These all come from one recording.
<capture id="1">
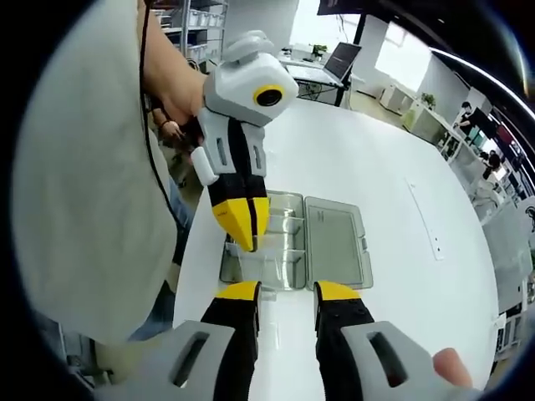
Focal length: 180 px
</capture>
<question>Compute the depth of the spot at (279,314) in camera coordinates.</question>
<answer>228 mm</answer>
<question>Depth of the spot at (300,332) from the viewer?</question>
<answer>213 mm</answer>
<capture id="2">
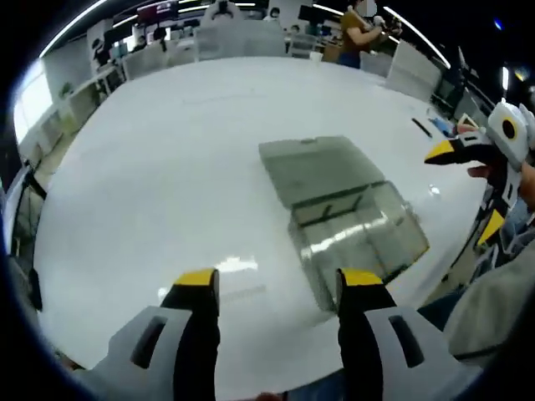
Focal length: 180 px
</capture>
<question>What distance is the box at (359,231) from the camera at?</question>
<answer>220 mm</answer>
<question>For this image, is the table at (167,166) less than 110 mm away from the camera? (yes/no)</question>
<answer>no</answer>
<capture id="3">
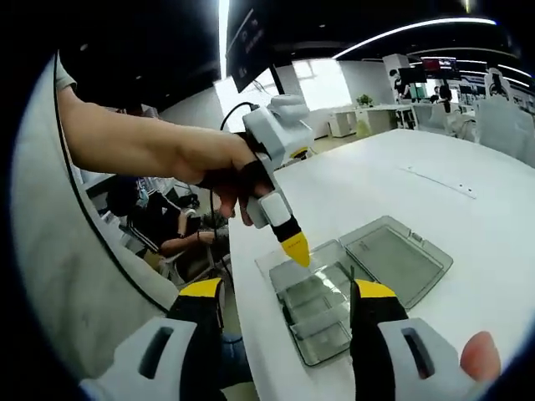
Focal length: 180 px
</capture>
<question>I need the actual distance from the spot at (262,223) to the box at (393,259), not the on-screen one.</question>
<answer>205 mm</answer>
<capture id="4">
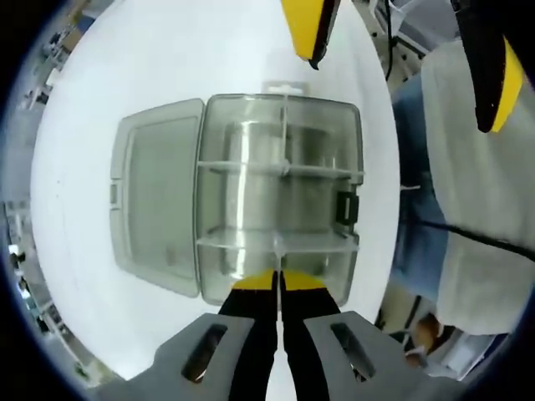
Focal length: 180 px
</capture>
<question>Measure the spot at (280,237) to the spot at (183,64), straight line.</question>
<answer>235 mm</answer>
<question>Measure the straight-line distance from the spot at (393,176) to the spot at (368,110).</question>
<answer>79 mm</answer>
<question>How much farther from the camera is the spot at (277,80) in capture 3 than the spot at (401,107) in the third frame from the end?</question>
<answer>260 mm</answer>
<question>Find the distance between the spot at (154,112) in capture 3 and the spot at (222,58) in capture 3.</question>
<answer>1603 mm</answer>
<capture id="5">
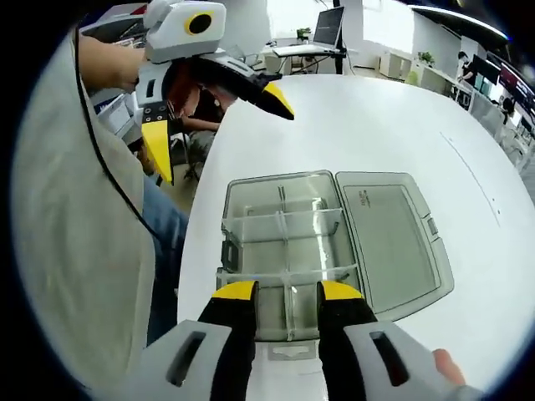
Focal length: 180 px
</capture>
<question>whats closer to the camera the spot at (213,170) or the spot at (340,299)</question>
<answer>the spot at (340,299)</answer>
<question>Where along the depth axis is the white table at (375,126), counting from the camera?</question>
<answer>316 mm</answer>
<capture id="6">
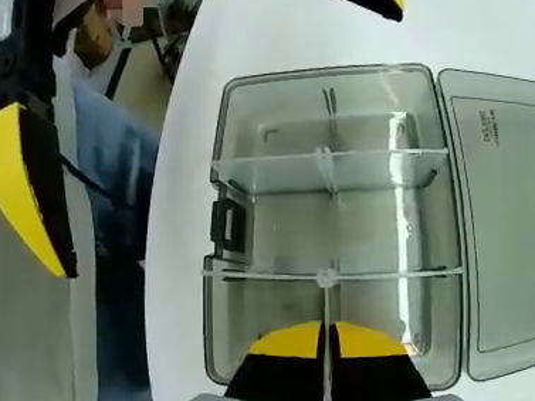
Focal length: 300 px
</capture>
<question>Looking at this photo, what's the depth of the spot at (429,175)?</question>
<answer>140 mm</answer>
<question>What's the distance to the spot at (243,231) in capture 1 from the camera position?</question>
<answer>141 mm</answer>
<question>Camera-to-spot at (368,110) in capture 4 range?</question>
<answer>165 mm</answer>
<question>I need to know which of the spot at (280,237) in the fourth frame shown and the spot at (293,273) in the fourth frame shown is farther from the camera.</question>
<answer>the spot at (280,237) in the fourth frame shown</answer>
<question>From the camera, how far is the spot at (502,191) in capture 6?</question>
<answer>129 mm</answer>
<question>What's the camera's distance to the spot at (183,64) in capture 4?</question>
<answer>156 mm</answer>
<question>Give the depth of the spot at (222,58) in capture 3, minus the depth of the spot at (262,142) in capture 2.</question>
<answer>2027 mm</answer>
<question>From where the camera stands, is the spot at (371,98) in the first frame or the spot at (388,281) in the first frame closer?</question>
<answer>the spot at (388,281) in the first frame</answer>
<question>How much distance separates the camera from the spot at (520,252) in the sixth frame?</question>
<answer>121 mm</answer>
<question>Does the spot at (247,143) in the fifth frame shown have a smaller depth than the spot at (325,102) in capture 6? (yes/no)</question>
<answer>no</answer>
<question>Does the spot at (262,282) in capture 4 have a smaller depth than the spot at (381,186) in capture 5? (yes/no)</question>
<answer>yes</answer>
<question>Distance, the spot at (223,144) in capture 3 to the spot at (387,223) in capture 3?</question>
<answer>298 mm</answer>
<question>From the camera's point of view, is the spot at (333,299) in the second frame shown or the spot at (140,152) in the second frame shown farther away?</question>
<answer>the spot at (140,152) in the second frame shown</answer>
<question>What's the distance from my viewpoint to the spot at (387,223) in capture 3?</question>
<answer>285 mm</answer>
